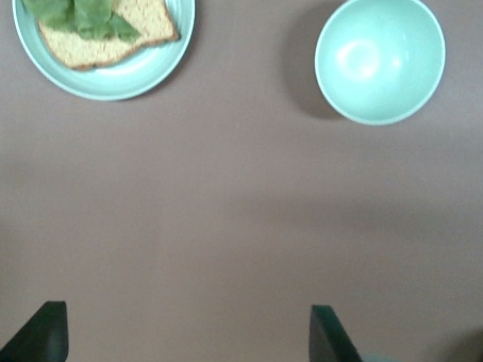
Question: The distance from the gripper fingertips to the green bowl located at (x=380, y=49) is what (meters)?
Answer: 0.410 m

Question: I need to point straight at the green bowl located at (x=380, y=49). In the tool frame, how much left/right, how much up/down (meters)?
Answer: right 0.196 m, up 0.173 m

